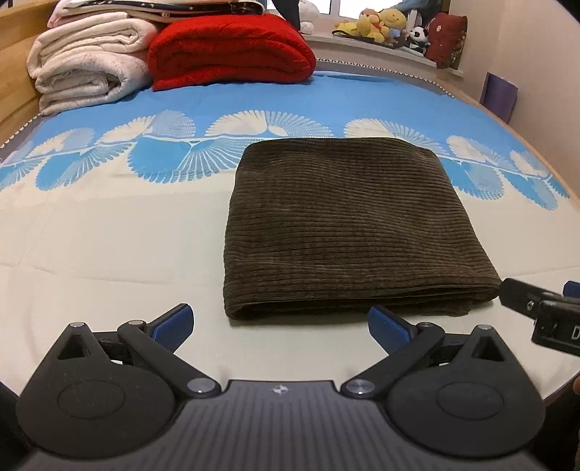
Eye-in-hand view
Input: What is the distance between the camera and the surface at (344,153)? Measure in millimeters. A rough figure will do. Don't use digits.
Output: Three hundred sixty-five millimetres.
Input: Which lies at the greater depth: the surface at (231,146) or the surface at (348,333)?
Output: The surface at (231,146).
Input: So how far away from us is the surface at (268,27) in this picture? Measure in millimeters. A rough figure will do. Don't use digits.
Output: Six hundred sixty-five millimetres.
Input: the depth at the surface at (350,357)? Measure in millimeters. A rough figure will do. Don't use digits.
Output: Two hundred forty-one millimetres.
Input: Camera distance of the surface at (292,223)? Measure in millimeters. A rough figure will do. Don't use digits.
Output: Two hundred eighty-one millimetres.
